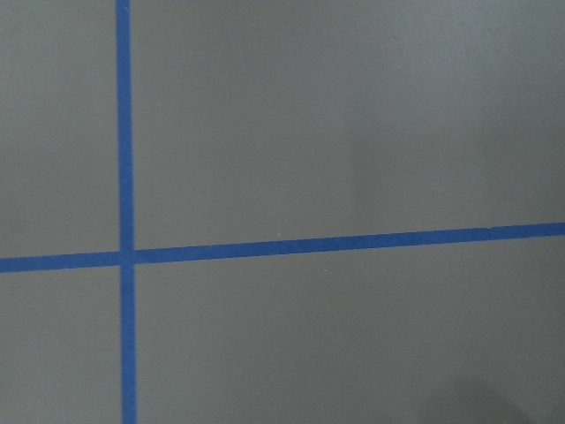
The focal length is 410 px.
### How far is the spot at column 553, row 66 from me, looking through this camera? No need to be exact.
Looks like 33 cm.

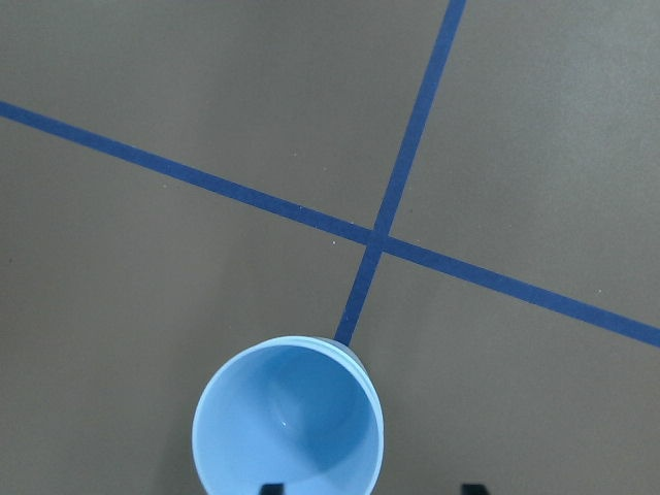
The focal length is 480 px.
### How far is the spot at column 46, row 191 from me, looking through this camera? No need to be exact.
Looks like 32 cm.

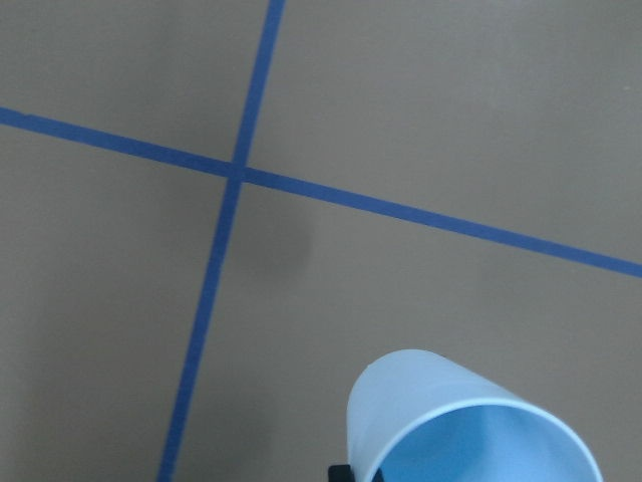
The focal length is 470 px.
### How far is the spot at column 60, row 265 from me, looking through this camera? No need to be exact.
Looks like 30 cm.

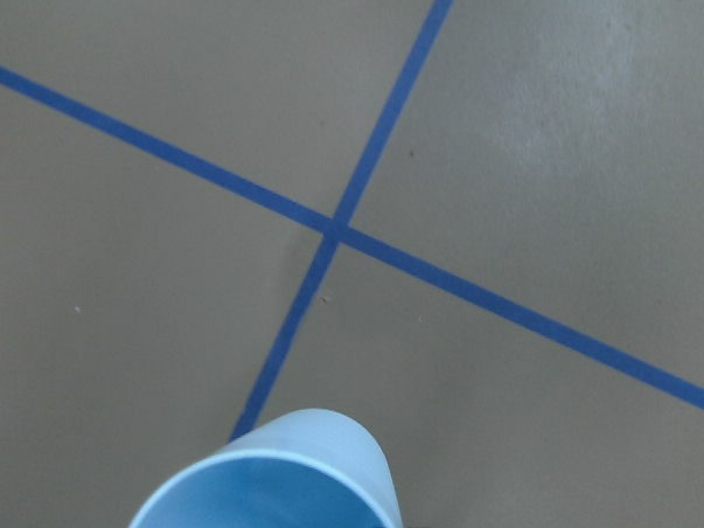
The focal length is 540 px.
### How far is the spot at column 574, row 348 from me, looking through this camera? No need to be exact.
Looks like 29 cm.

